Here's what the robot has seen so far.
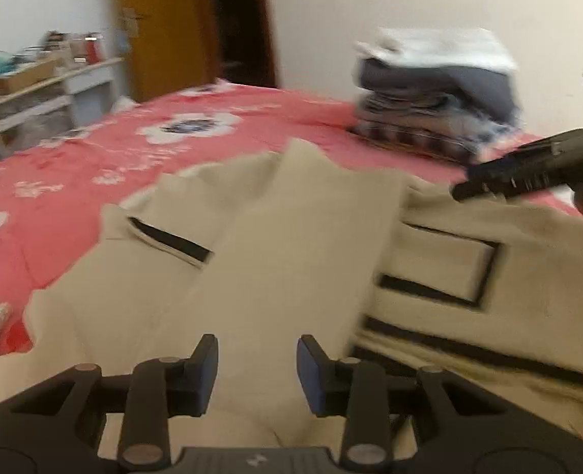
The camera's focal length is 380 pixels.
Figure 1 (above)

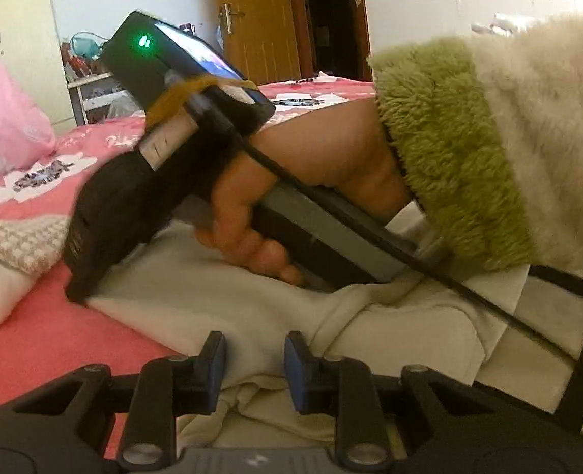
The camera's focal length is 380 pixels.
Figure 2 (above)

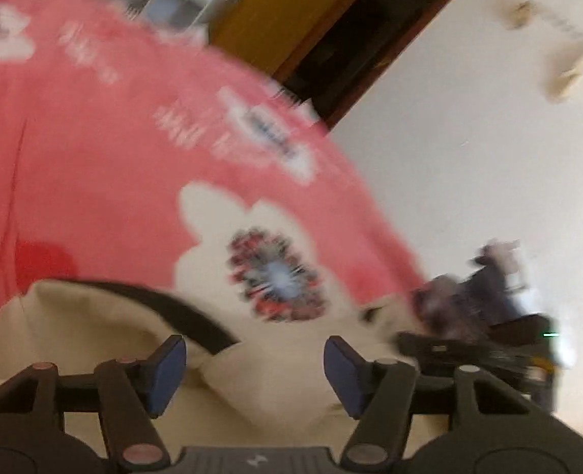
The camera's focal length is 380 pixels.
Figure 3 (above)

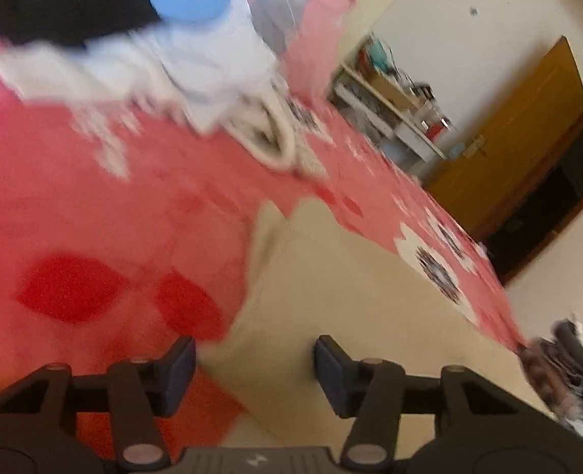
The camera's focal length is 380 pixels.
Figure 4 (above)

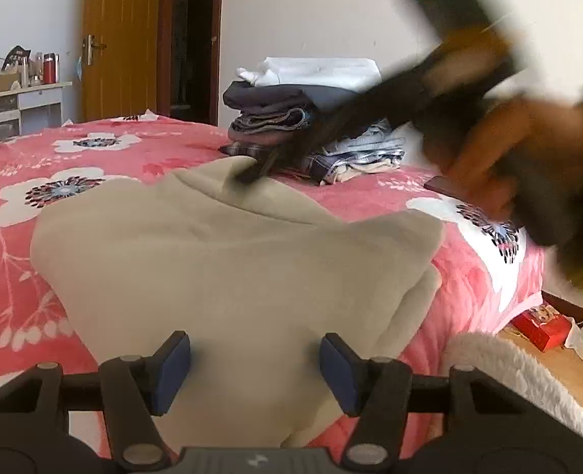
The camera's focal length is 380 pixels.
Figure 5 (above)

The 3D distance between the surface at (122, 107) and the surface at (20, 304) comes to 2389 millimetres.
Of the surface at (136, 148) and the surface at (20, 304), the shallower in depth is the surface at (20, 304).
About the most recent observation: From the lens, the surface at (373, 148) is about 624 millimetres away.
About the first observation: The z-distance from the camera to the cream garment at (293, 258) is 295 millimetres.
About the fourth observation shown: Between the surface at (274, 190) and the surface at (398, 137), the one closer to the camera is the surface at (274, 190).
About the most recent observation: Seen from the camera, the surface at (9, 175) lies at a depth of 559 millimetres.
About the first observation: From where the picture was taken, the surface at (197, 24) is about 2170 millimetres away.
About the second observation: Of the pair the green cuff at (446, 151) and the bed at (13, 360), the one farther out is the bed.
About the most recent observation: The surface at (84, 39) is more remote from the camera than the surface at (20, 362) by 1638 millimetres.
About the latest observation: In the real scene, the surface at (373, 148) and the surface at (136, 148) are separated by 503 millimetres, point to point.
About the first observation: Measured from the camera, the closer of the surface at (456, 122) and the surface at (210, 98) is the surface at (456, 122).
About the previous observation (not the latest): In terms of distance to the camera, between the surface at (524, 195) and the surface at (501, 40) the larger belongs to the surface at (524, 195).
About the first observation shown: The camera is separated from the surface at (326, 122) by 682 millimetres.
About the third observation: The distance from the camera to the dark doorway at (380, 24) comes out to 2197 millimetres.
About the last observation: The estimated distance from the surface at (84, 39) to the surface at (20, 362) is 2336 millimetres.
